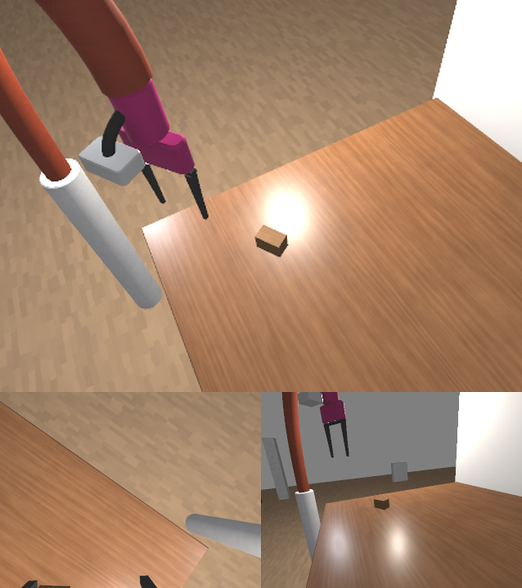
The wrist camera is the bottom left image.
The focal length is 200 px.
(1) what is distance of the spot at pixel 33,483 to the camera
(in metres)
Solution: It's roughly 0.318 metres from the lens.
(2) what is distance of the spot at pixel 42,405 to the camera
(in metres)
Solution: It's roughly 0.917 metres from the lens.
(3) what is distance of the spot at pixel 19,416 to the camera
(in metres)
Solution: It's roughly 0.320 metres from the lens.
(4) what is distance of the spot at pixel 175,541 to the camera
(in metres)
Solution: It's roughly 0.346 metres from the lens.
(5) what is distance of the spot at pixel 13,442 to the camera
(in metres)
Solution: It's roughly 0.316 metres from the lens.
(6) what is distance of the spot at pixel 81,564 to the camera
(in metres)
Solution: It's roughly 0.323 metres from the lens.
